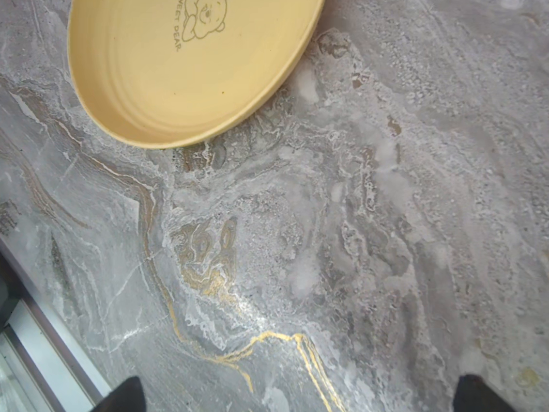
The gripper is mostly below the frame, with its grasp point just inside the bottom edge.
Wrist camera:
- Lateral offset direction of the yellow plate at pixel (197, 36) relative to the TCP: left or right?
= left
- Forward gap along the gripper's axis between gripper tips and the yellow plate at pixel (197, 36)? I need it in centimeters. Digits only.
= 19.3
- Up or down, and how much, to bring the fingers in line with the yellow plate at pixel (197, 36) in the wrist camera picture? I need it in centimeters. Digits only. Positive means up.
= 8.5
